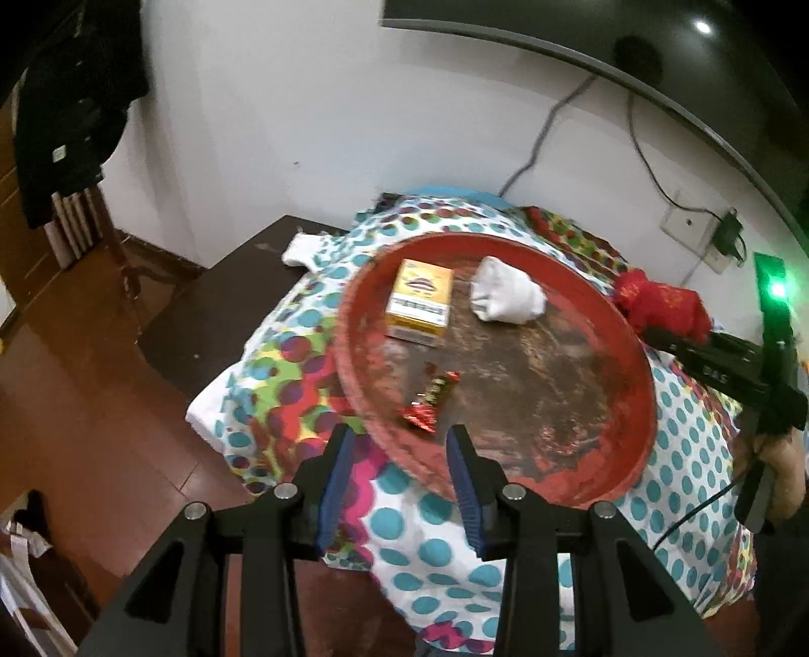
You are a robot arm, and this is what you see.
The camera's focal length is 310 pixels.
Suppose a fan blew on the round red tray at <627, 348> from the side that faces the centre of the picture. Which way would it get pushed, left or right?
right

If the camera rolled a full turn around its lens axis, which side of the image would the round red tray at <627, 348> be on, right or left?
right

